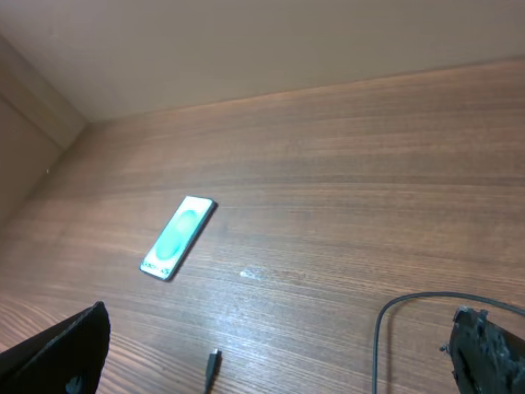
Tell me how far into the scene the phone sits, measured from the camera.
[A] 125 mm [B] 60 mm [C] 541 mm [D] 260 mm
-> C
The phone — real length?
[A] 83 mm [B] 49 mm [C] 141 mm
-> C
